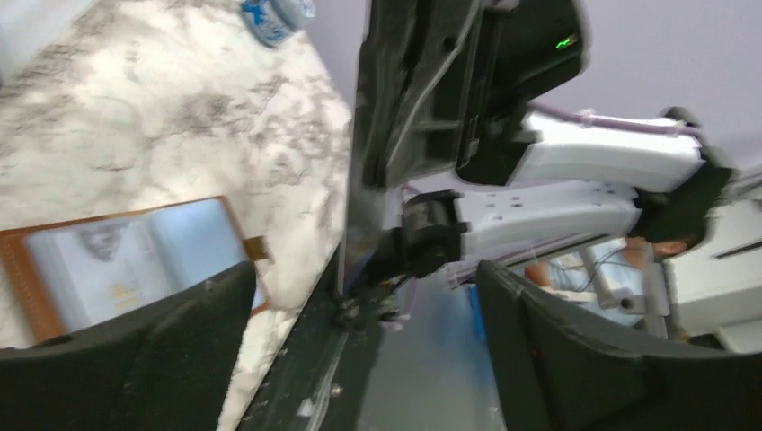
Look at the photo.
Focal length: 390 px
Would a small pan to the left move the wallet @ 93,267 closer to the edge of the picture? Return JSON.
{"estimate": "no"}
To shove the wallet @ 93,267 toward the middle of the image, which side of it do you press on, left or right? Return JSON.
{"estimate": "left"}
